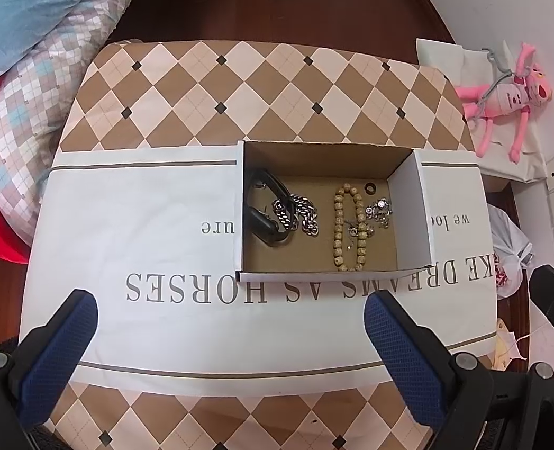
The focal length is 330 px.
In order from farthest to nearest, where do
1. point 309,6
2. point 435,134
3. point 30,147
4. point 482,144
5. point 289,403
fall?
point 309,6 → point 482,144 → point 435,134 → point 30,147 → point 289,403

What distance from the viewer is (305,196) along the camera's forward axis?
14.07 inches

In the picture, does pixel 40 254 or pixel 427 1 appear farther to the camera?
pixel 427 1

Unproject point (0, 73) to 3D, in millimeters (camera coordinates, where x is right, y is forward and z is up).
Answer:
(-392, 301, 213)

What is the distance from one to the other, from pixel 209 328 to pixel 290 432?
141 millimetres

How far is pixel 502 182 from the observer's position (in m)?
0.786

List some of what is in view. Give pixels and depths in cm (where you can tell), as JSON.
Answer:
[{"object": "pink plush toy", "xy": [507, 101]}, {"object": "cloth-covered table", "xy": [147, 239], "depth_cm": 32.6}, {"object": "tan bead bracelet", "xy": [348, 226]}, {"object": "dark ring", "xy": [371, 188]}, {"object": "silver chain", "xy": [306, 216]}, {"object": "open cardboard box", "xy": [417, 202], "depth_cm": 30.6}]

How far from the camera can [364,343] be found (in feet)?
1.053

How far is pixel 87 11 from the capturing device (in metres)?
0.414

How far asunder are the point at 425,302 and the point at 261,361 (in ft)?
0.636

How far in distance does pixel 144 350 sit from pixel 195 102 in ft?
0.981

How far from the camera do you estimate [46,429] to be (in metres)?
0.244

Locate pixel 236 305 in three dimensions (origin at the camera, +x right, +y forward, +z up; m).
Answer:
(-0.039, 0.319, -0.081)

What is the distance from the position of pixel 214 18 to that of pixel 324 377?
1215mm

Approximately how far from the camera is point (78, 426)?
0.836ft

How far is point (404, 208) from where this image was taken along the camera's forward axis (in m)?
0.334

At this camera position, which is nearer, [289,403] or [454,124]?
[289,403]

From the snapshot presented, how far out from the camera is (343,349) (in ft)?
1.041
